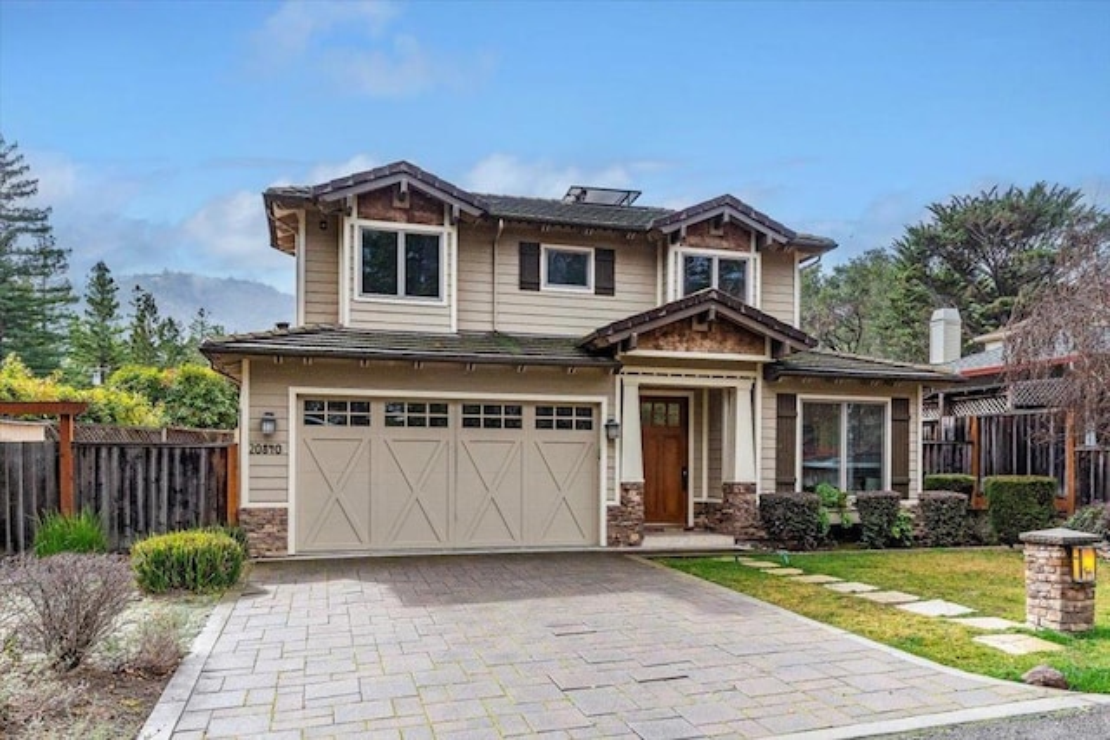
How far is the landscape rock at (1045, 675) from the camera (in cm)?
533.8
